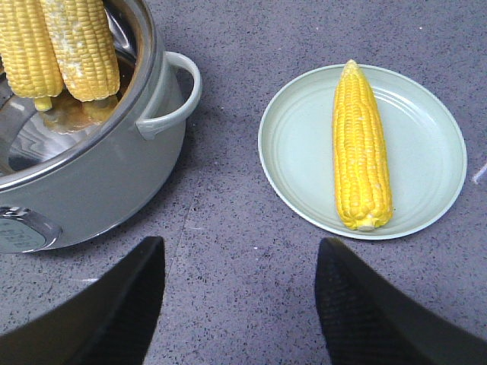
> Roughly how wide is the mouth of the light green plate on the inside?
189 mm
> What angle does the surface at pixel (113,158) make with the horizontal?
86°
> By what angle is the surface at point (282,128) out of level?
23°
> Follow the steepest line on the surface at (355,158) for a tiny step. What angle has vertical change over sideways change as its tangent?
20°
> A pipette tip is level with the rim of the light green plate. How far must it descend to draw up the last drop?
21 mm
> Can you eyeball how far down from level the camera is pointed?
64°
